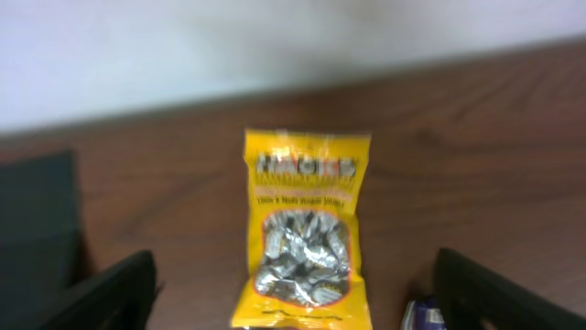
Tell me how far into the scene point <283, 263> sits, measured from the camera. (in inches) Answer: 9.6 inches
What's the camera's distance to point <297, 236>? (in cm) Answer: 24.7 centimetres
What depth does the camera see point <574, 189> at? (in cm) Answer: 29.0 centimetres
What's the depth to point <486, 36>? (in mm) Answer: 305 millimetres
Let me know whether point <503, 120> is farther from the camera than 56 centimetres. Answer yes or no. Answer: no
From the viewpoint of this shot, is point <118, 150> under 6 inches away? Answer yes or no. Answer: no
